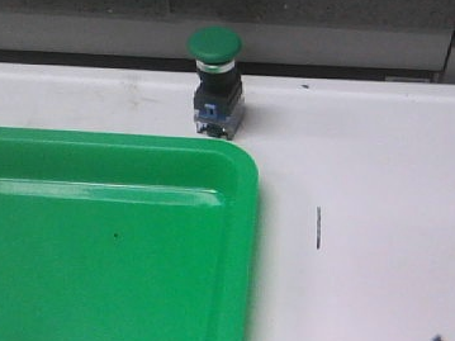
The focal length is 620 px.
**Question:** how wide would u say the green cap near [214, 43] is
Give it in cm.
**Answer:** About 3.7 centimeters.

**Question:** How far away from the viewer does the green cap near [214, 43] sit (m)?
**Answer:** About 0.439 meters.

